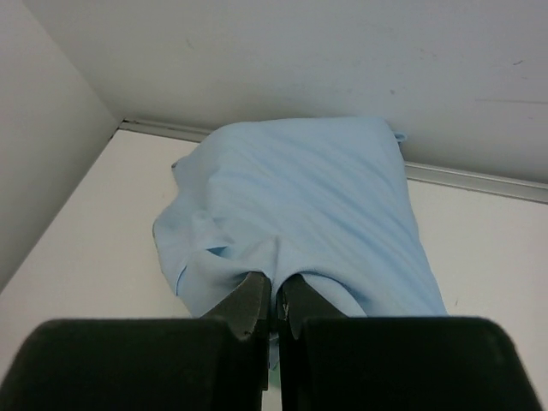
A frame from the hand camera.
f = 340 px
<question>Let me know whether the surface at (348, 217) is farther from the camera than 39 centimetres.
1) Yes 2) No</question>
<answer>1)</answer>
<question>If I'm looking through this camera, how far away is the surface at (144, 109)?
1) 44.0 centimetres 2) 176.5 centimetres 3) 88.1 centimetres 4) 353.8 centimetres</question>
<answer>3)</answer>
<question>Say the depth of the surface at (93, 302).
1) 62.2 centimetres 2) 111.2 centimetres 3) 199.1 centimetres</question>
<answer>1)</answer>
